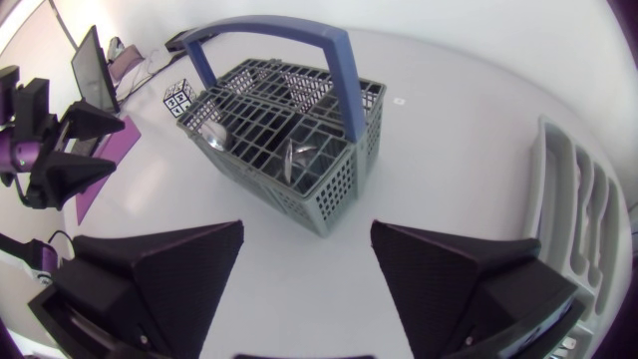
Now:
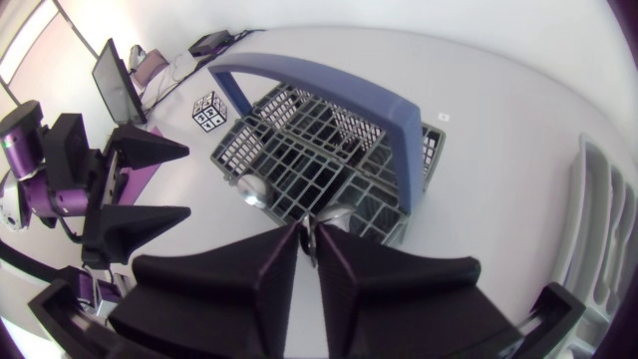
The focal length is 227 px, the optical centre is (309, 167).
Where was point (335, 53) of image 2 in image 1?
[300, 47]
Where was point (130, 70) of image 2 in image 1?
[108, 60]
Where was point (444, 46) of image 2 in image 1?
[404, 42]
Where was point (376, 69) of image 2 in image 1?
hidden
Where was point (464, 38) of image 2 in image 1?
[424, 35]
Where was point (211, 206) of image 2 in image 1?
[175, 181]
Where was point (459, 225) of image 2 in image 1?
[411, 190]
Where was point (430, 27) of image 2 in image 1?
[392, 26]
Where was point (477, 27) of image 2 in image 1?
[437, 25]
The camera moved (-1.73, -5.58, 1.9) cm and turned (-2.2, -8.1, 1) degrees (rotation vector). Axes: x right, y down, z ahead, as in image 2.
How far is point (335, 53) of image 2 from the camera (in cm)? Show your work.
Match in image 1: (300, 47)
Lens distortion: too large to triangulate
Depth ≈ 50.2 cm
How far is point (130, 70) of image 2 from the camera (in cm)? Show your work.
Match in image 1: (108, 60)
Lens distortion: too large to triangulate
Depth ≈ 79.7 cm
